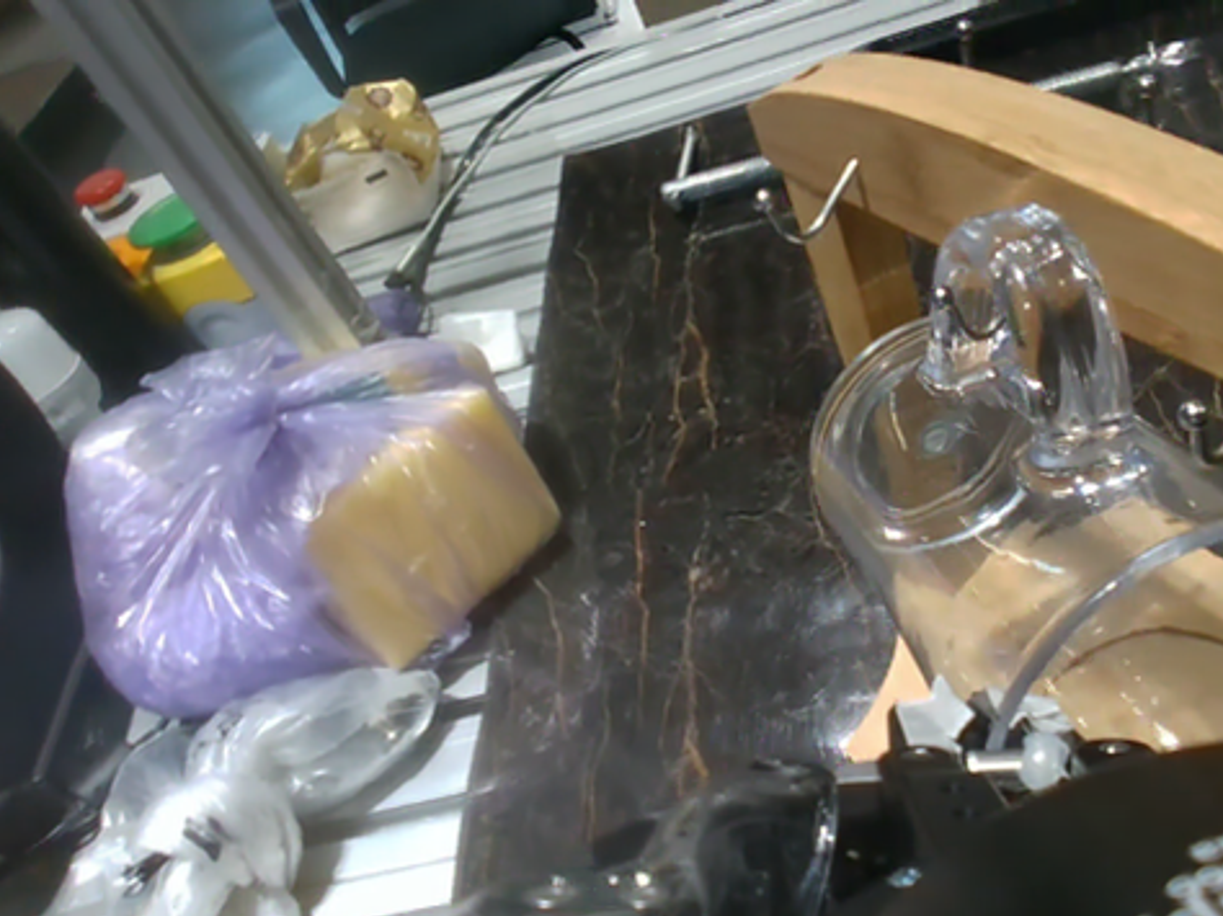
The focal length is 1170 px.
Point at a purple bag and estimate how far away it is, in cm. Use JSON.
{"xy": [230, 530], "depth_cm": 44.1}
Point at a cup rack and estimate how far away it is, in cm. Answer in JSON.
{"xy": [1146, 230], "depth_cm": 21.1}
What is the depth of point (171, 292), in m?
0.692
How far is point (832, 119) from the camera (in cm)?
27.6
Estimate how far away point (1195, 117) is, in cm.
61.1
